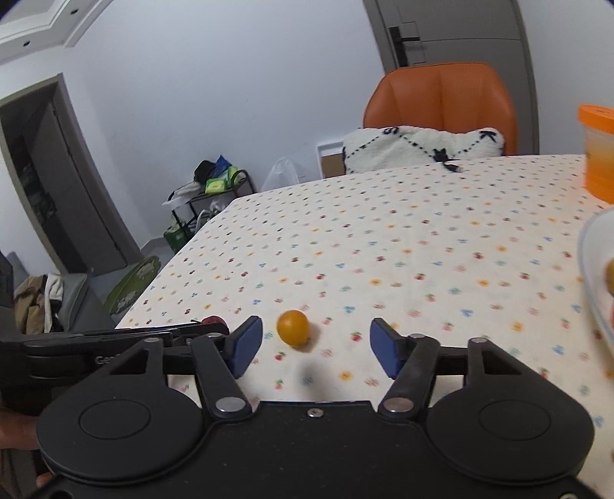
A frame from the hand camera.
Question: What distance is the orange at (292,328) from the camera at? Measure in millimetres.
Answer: 195 mm.

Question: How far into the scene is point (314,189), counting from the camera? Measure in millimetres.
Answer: 452 mm.

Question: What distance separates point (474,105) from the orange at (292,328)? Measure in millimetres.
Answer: 806 mm.

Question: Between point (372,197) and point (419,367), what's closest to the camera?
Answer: Point (419,367).

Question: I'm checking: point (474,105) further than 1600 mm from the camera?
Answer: No.

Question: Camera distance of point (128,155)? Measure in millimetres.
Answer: 2002 mm.

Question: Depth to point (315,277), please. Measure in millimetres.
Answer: 264 mm.

